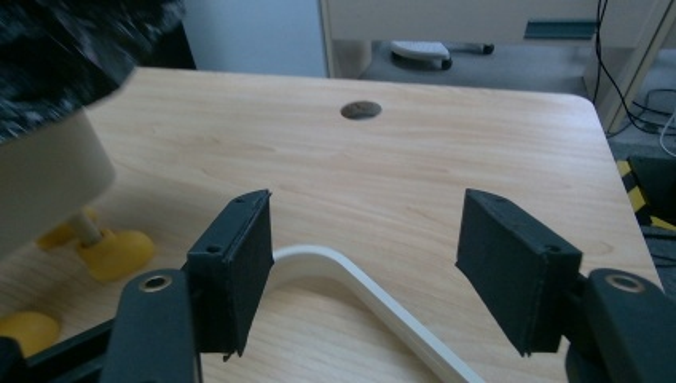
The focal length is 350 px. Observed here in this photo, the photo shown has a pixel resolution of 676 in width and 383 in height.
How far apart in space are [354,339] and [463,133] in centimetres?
24.6

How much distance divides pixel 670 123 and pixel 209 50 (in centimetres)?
203.2

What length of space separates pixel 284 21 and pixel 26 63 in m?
1.592

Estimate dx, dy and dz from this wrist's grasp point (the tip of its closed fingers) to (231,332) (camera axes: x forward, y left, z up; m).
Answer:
(-0.041, 0.031, -0.023)

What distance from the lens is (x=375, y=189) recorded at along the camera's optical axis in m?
0.303

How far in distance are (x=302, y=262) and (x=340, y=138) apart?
183mm

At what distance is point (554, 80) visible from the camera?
1.688m

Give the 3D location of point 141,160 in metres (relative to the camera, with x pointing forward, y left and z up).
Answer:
(0.377, 0.214, 0.034)

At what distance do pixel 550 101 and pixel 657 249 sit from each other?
857 millimetres

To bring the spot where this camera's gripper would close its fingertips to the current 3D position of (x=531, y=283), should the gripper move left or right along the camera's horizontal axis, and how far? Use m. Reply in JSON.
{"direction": "right", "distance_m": 0.032}

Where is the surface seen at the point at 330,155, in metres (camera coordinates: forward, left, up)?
(0.350, 0.006, 0.036)

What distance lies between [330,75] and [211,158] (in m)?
1.370

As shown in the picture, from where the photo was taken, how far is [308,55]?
1.596m

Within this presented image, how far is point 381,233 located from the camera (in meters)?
0.263

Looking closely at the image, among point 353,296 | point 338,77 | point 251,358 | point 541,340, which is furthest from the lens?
point 338,77

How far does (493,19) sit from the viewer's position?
4.091 feet

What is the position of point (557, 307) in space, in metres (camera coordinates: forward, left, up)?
(0.070, -0.045, -0.024)

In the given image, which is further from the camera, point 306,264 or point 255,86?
point 255,86

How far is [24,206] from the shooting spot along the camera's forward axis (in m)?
0.179

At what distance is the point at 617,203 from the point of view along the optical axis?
263mm

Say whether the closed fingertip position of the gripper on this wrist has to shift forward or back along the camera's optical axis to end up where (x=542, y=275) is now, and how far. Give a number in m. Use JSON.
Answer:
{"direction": "back", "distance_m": 0.044}

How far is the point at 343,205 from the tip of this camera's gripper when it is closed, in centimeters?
17.9

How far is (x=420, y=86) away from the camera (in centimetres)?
45.1

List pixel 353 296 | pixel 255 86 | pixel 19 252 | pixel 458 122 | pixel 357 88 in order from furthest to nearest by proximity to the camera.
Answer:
pixel 255 86
pixel 357 88
pixel 458 122
pixel 19 252
pixel 353 296

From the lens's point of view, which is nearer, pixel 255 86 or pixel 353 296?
pixel 353 296

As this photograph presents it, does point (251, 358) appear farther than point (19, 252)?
No

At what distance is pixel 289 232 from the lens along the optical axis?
0.273 metres
